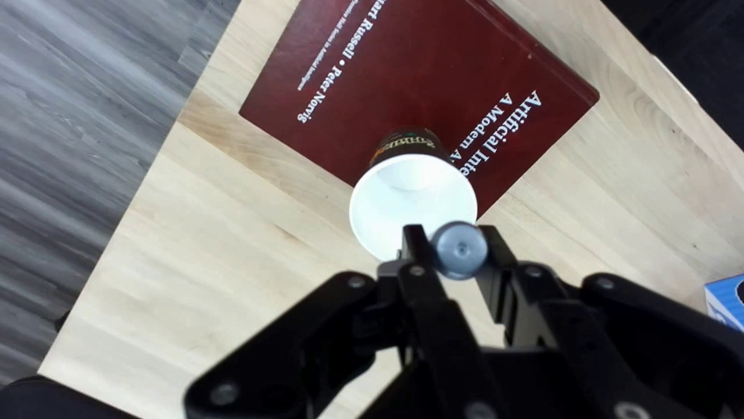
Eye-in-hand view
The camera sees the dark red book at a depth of 36 cm.
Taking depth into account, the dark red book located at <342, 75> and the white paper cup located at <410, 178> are 11 cm apart.
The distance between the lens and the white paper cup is 32 cm.
